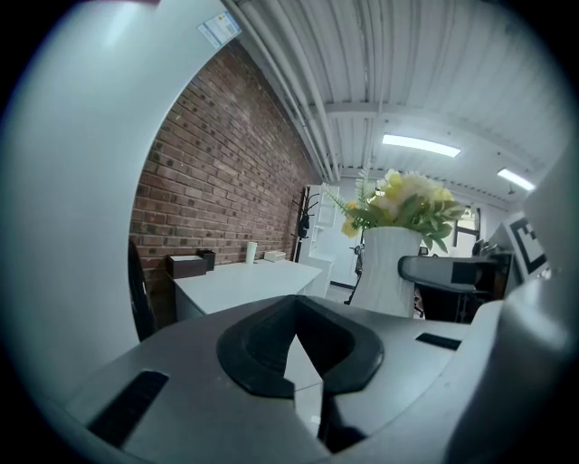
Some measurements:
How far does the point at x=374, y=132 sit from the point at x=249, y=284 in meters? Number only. 2.76
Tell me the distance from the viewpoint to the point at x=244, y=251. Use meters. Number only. 1.20
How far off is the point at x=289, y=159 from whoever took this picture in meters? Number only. 1.69
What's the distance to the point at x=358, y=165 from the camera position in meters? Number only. 2.91
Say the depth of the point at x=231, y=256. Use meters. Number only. 1.06
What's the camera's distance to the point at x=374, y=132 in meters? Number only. 1.79
